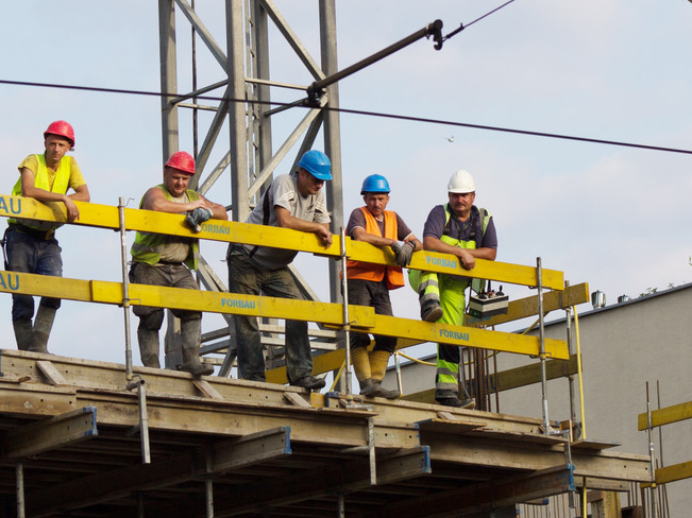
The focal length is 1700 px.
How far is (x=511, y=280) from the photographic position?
1572cm

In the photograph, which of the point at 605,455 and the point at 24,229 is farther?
the point at 605,455

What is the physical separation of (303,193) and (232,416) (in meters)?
2.45

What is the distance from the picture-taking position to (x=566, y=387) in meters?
34.4

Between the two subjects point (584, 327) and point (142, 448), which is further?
point (584, 327)

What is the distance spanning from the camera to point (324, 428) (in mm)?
13971

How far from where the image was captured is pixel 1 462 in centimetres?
1289

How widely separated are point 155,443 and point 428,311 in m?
2.74

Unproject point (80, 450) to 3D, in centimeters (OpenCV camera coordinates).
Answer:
(-218, 158, 1395)

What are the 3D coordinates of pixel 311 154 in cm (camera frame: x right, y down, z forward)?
(-30, -92, 1491)

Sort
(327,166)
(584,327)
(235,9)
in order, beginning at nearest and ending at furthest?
(327,166) → (235,9) → (584,327)

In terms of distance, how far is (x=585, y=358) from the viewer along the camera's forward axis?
112 feet

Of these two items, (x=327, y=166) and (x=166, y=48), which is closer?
(x=327, y=166)

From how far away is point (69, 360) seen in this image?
42.1 ft

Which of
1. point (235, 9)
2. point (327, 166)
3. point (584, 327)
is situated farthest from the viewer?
point (584, 327)

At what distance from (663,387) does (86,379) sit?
21243 mm

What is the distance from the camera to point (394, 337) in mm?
14907

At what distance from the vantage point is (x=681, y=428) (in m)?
32.2

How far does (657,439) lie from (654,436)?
0.57 metres

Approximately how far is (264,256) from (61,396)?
283 centimetres

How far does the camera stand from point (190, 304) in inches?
529

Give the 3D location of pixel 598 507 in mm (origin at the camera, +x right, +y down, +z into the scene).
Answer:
(3026, 2984, 20526)

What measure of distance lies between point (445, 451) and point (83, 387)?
3.82 metres
